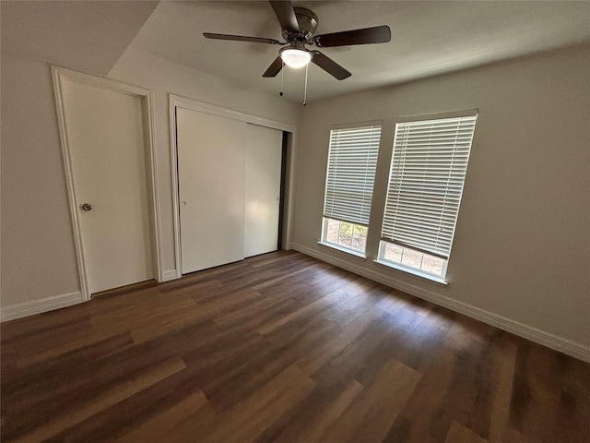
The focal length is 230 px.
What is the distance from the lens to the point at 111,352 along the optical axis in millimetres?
1741

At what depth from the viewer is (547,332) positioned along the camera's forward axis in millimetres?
2082

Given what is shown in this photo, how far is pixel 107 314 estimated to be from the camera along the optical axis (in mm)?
2168

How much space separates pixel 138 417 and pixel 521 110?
362 centimetres

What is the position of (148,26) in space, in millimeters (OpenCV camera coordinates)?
(-1166, -1555, 1865)

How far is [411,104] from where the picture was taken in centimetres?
270

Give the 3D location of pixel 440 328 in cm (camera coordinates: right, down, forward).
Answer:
(141, 103, 227)

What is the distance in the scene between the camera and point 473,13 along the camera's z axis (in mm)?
1521

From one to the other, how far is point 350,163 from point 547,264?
88.8 inches

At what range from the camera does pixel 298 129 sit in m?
3.89

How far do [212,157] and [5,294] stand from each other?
2252mm

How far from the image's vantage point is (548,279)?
6.70ft

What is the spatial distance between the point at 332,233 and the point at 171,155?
8.11 feet

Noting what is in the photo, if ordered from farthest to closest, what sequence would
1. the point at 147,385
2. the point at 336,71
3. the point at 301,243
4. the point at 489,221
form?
the point at 301,243 → the point at 489,221 → the point at 336,71 → the point at 147,385

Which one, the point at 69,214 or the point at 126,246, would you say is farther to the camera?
the point at 126,246

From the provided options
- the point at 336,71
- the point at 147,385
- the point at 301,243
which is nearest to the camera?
the point at 147,385

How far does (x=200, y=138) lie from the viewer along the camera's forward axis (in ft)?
9.40

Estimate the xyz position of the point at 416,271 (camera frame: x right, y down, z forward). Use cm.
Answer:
(150, 62, 288)

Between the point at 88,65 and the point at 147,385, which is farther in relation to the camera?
the point at 88,65

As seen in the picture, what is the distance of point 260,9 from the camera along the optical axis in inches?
63.2

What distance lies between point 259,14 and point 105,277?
2.88 meters

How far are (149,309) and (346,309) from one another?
1.97m
